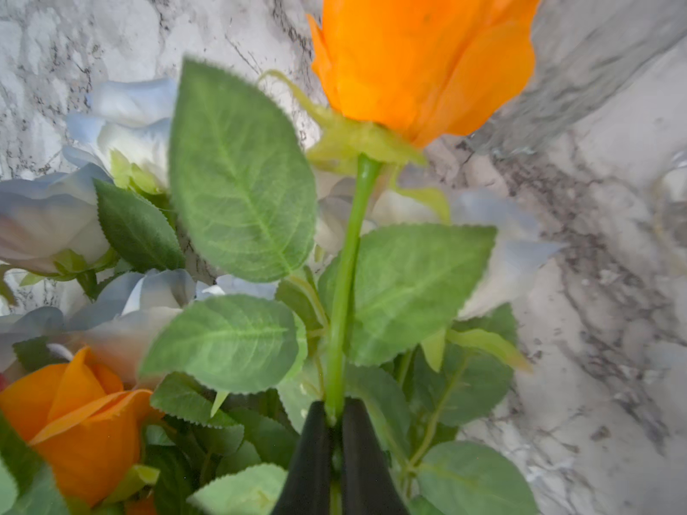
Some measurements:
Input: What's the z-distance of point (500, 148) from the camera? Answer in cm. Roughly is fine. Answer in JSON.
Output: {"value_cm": 18}
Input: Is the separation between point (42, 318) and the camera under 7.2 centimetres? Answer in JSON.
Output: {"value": false}
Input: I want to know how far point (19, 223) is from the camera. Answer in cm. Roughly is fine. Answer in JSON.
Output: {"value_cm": 13}
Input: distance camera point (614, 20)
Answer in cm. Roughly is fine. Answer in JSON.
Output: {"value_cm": 9}
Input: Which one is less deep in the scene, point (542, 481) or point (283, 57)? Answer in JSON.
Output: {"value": "point (542, 481)"}
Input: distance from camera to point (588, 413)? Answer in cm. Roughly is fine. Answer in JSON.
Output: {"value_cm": 17}
